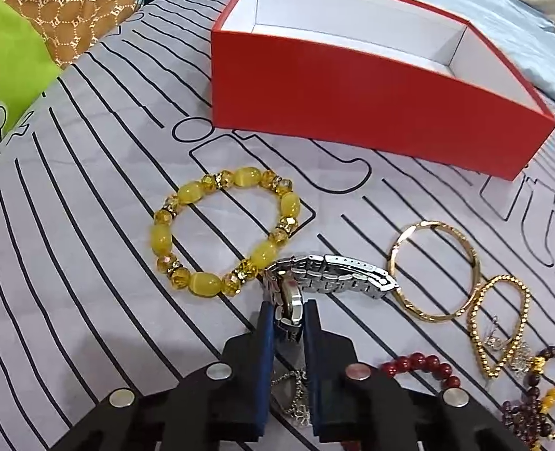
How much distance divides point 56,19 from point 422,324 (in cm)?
46.3

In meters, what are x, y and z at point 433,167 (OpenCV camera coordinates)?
(0.104, -0.039, 0.193)

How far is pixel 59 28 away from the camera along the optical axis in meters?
0.261

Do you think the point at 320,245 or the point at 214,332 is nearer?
the point at 214,332

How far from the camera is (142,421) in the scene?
6.1 cm

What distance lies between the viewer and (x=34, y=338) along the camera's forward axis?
0.109 metres

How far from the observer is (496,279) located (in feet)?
0.496

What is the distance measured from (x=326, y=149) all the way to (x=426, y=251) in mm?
84

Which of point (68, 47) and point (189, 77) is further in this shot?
point (68, 47)

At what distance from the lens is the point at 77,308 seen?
0.121 meters

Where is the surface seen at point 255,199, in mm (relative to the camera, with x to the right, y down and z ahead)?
(-11, -14, 164)

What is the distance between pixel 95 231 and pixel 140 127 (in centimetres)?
7.6

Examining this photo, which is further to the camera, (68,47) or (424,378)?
(68,47)

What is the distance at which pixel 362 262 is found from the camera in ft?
0.470

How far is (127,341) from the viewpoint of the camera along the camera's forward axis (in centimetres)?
11.9

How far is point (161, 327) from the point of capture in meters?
0.124

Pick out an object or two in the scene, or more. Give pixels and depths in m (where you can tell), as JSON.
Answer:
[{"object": "small silver chain", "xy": [300, 391]}, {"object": "open red box", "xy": [371, 98], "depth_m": 0.160}, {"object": "yellow bead bracelet", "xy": [226, 235]}, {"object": "silver watch", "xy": [329, 279], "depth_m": 0.140}, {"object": "gold bangle", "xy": [436, 272]}]
